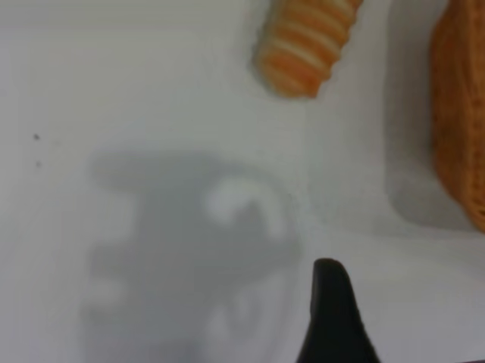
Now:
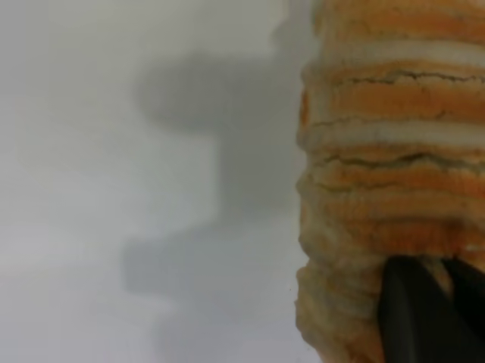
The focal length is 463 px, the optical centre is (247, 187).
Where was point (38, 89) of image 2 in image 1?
out of view
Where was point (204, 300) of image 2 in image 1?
[190, 82]
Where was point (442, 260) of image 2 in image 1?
moved
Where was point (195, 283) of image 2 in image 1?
[187, 70]
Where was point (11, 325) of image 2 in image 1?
[70, 60]
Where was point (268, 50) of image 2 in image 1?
out of view
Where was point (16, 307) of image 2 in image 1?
[77, 49]
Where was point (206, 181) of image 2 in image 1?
[211, 11]
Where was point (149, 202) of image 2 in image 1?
[176, 12]
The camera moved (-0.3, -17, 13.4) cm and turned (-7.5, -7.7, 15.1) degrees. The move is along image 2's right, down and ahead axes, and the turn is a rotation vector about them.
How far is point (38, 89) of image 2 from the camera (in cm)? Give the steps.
Match in image 1: out of view, so can't triangulate
Depth ~ 19.3 cm
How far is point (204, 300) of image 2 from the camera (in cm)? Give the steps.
Match in image 1: (190, 82)
Lens distortion: small
Corrected for the turn = (190, 82) rotated by (7.5, 7.7, -15.1) degrees = (217, 29)
Shift in y = 29 - 300 = -271 px
Pixels from centre = 29 - 187 = -158 px
Depth = (focal length * move down - pixels from centre * move ahead) / shift = (463 * (-17) - (-158) * 13.4) / (-271) = (-7871 - (-2117.2)) / (-271) = -5753.8 / (-271) = 21.2 cm
